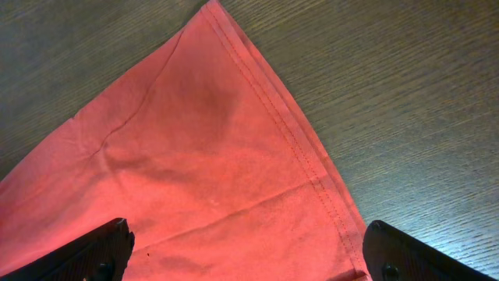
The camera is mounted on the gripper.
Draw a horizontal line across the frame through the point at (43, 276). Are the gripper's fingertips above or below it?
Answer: above
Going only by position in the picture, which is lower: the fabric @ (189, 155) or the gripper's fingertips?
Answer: the gripper's fingertips
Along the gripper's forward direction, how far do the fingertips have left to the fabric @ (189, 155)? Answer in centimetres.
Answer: 11.6
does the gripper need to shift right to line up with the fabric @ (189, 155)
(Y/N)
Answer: N
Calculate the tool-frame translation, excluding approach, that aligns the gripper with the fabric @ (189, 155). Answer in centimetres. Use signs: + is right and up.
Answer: [-4.9, -2.9]
